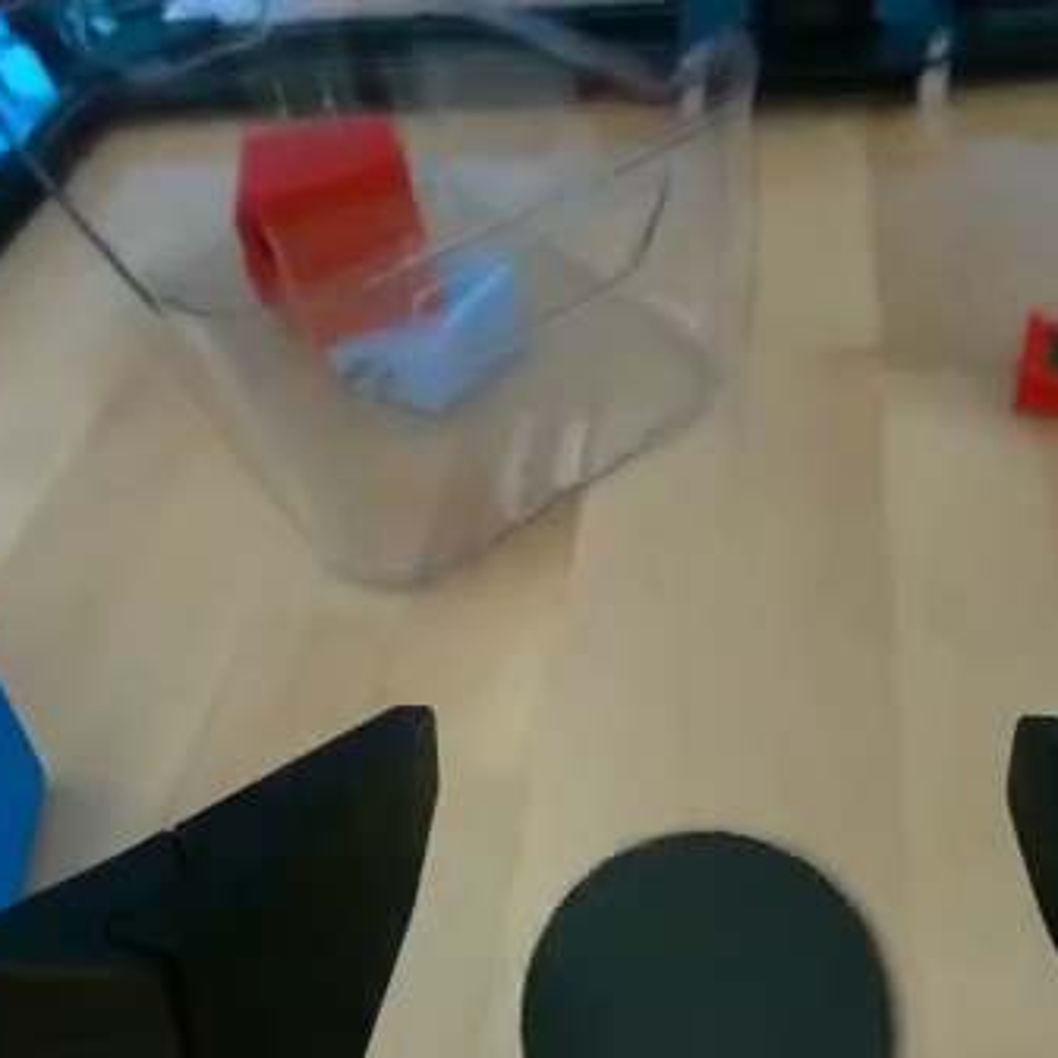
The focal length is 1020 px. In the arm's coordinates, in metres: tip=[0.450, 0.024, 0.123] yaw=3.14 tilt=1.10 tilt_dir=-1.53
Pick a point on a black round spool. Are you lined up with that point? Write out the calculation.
Black round spool: pixel (710, 1006)
Spot straight below the gripper: (722, 895)
Offset right in the picture ≈ -0.002 m
Offset up in the picture ≈ -0.014 m
Picture right, in the arm's axes = (cos(yaw), sin(yaw)) = (cos(3.14), sin(3.14)) = (-1.000, 0.002)
Picture up, in the arm's axes = (-sin(yaw), cos(yaw)) = (-0.002, -1.000)
Move = offset right · picture right + offset up · picture up = -0.002 · (-1.000, 0.002) + (-0.014) · (-0.002, -1.000) = (0.002, 0.014) m
Target = tip + move = (0.450, 0.024) + (0.002, 0.014) = (0.452, 0.038) m
Length of the move = √(0.002² + 0.014²) = 0.014 m
Lined up (within 0.02 m)? 0.014 < 0.02, so yes
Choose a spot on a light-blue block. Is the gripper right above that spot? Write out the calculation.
Light-blue block: pixel (420, 363)
Spot straight below the gripper: (722, 895)
Offset right in the picture ≈ -0.087 m
Offset up in the picture ≈ 0.222 m
Picture right, in the arm's axes = (cos(yaw), sin(yaw)) = (cos(3.14), sin(3.14)) = (-1.000, 0.002)
Picture up, in the arm's axes = (-sin(yaw), cos(yaw)) = (-0.002, -1.000)
Move = offset right · picture right + offset up · picture up = -0.087 · (-1.000, 0.002) + 0.222 · (-0.002, -1.000) = (0.087, -0.222) m
Target = tip + move = (0.450, 0.024) + (0.087, -0.222) = (0.537, -0.198) m
Length of the move = √(0.087² + (-0.222)²) = 0.238 m
Lined up (within 0.02 m)? 0.238 ≥ 0.02, so no
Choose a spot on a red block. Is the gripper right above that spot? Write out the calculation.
Red block: pixel (332, 225)
Spot straight below the gripper: (722, 895)
Offset right in the picture ≈ -0.103 m
Offset up in the picture ≈ 0.226 m
Picture right, in the arm's axes = (cos(yaw), sin(yaw)) = (cos(3.14), sin(3.14)) = (-1.000, 0.002)
Picture up, in the arm's axes = (-sin(yaw), cos(yaw)) = (-0.002, -1.000)
Move = offset right · picture right + offset up · picture up = -0.103 · (-1.000, 0.002) + 0.226 · (-0.002, -1.000) = (0.103, -0.226) m
Target = tip + move = (0.450, 0.024) + (0.103, -0.226) = (0.553, -0.202) m
Length of the move = √(0.103² + (-0.226)²) = 0.248 m
Lined up (within 0.02 m)? 0.248 ≥ 0.02, so no
